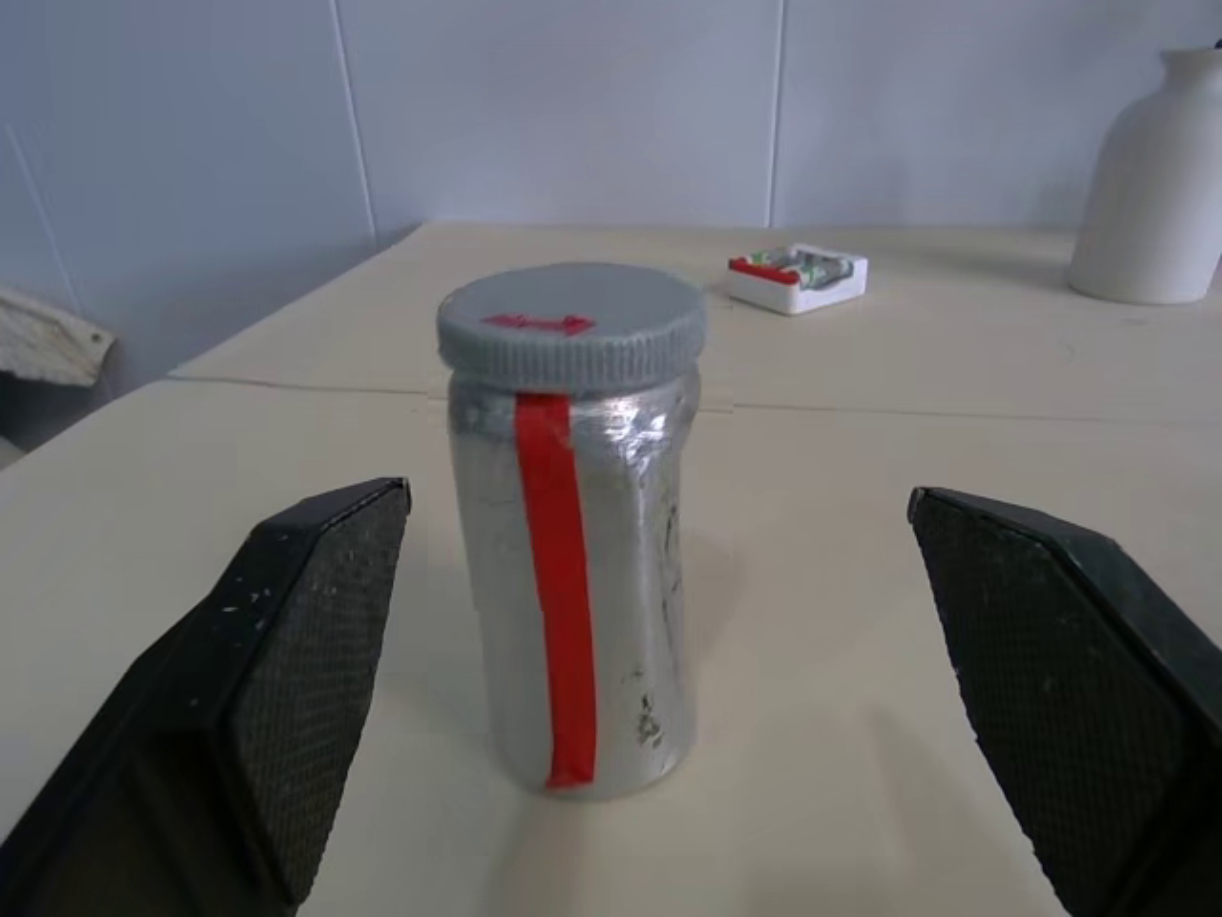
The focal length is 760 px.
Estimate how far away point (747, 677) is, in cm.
17.7
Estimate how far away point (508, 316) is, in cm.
12.4
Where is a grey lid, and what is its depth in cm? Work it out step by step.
Pixel: (592, 329)
Opposite edges: (438, 328), (705, 328)
Apparent span = 705 − 438 = 267 px
Physical span ≈ 4.4 cm
Depth = focal length × physical span / apparent span = 760 × 4.4 / 267 = 12.5 cm
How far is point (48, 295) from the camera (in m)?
0.832
